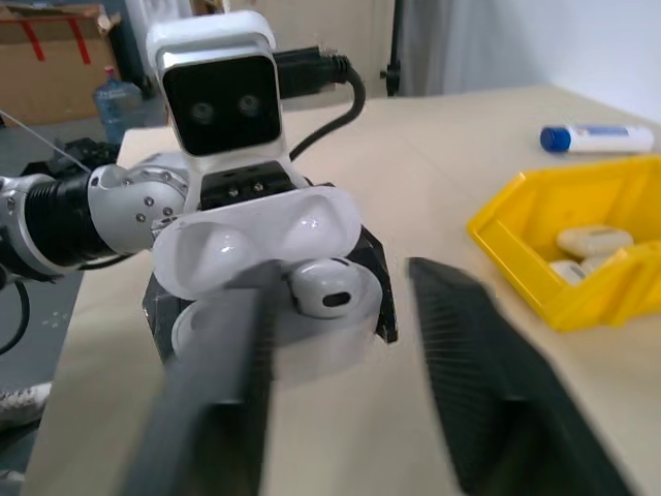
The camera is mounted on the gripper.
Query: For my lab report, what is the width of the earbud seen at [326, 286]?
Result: around 20 millimeters
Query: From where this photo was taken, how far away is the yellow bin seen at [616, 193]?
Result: around 378 millimeters
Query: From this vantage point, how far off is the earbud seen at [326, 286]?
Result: around 112 millimeters
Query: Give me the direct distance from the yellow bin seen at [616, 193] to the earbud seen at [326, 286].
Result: around 386 millimeters
